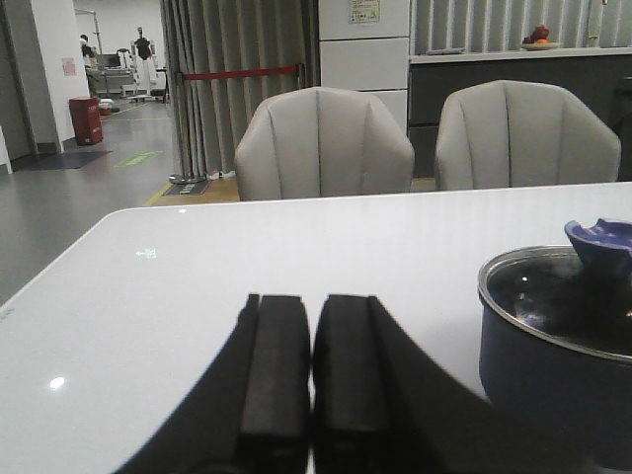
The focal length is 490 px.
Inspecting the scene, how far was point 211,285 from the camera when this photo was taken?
0.595m

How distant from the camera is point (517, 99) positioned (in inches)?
53.51

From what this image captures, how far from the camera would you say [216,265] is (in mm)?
655

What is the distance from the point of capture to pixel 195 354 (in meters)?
0.463

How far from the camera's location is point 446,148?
125.1cm

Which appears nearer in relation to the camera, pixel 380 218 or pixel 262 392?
pixel 262 392

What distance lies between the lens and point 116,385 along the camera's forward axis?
42.4 centimetres

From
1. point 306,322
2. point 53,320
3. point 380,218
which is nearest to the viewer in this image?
point 306,322

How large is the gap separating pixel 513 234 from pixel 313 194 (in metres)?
0.705

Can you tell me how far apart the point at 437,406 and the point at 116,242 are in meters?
0.745

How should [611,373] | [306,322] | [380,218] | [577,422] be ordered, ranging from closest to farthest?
[306,322] → [611,373] → [577,422] → [380,218]

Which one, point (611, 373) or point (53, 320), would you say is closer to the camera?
point (611, 373)

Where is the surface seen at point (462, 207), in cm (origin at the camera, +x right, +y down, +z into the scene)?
(25.1, -1.6, 83.8)

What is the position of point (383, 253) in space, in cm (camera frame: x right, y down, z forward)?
(9.2, 5.0, 66.7)

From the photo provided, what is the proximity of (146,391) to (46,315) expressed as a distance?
0.199 m

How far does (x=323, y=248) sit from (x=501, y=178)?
0.851 meters

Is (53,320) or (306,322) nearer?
(306,322)

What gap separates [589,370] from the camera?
29.6cm

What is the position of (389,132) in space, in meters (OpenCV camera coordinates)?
(0.192, -0.222, 1.281)

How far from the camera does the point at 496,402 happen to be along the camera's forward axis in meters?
0.365

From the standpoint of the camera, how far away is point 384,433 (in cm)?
8.3

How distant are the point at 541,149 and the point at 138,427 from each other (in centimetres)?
127.6

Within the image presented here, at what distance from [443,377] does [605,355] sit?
0.835 ft
